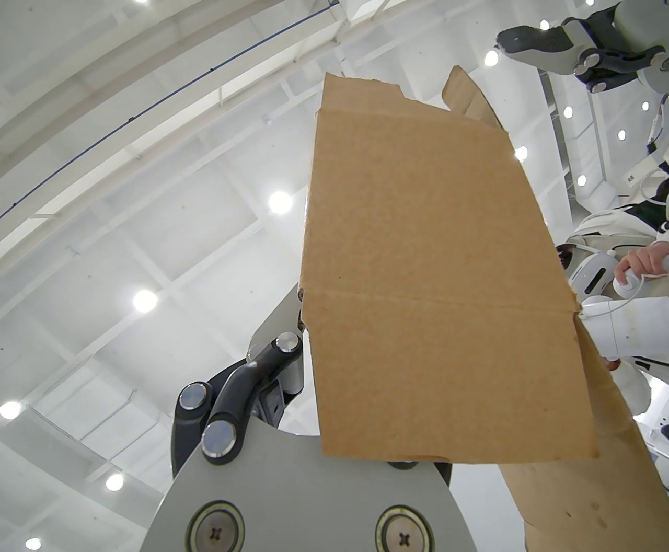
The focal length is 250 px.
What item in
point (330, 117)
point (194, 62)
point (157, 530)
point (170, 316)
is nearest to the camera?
point (157, 530)

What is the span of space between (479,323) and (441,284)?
0.014 meters

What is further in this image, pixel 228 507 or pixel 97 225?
pixel 97 225

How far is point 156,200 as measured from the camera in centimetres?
336.1

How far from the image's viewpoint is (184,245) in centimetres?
356.3

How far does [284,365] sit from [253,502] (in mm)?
37

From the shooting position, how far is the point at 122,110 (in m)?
2.710

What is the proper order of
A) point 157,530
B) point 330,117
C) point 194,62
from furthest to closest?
point 194,62
point 330,117
point 157,530

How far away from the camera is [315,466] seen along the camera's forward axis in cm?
5.2

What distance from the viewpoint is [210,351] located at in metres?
3.999

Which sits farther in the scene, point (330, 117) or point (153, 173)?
point (153, 173)

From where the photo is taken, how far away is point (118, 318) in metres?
3.589

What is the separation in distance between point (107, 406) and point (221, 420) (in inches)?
214.27

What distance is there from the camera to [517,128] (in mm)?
3344

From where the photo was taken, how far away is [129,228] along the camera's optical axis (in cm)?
339.6

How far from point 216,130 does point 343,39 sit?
1.936 m

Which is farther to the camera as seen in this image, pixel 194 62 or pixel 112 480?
pixel 112 480

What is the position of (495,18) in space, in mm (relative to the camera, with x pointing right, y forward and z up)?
(2406, 2930, 3357)

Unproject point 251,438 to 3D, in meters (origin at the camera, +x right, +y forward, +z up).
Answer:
(-0.016, 0.059, -0.041)

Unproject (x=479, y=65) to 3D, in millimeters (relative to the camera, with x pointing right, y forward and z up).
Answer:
(2175, 3073, 2720)

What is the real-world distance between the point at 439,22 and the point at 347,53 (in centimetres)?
127.7

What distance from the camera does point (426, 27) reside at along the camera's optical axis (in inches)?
113.33

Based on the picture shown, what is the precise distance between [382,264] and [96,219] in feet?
14.561
